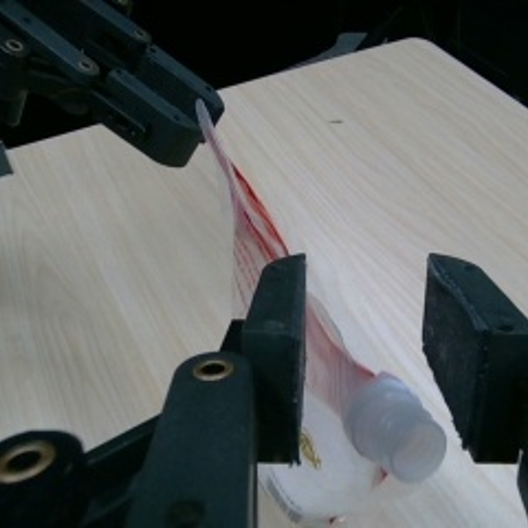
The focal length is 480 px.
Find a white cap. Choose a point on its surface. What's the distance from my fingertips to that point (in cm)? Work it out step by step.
Where the fingertips would meet: at (362, 291), depth ≈ 11.2 cm
White cap: at (394, 434), depth ≈ 10.7 cm
Forward = object depth - fingertip depth = 10.7 - 11.2 = -0.5 cm
Right of the fingertips ≈ 0.7 cm
Down from the fingertips ≈ 3.2 cm
Total distance = √(forward² + right² + down²) = √((-0.5)² + 0.7² + 3.2²) = 3.3 cm
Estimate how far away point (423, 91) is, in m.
0.56
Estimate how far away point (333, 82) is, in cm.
55.6
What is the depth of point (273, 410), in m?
0.07
